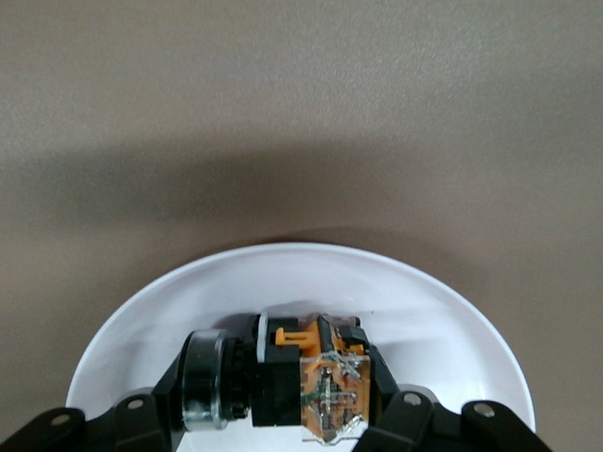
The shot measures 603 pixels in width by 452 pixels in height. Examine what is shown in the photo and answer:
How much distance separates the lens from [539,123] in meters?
0.128

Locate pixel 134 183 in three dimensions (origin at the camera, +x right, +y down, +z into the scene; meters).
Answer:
(-0.063, -0.016, 0.134)

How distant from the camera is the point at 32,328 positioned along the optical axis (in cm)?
15.0

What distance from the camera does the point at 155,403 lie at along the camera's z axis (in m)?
0.112

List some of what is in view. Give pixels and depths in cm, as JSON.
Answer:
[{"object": "orange switch", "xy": [305, 375], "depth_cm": 11.8}]

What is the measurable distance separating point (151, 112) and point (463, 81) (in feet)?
0.357

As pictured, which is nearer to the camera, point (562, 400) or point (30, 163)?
point (30, 163)

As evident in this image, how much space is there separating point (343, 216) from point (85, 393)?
0.122 metres

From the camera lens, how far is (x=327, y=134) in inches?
5.08

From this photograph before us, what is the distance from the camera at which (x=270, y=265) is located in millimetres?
135

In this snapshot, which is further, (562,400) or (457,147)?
(562,400)

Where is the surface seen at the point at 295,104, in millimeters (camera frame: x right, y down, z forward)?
(-3, -43, 127)

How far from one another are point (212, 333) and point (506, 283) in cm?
11.5

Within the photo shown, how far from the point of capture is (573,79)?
0.124 meters

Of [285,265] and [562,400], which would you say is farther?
[562,400]

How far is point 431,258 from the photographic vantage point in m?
0.141

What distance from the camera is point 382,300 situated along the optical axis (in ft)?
0.457

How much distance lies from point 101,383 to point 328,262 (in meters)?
0.104
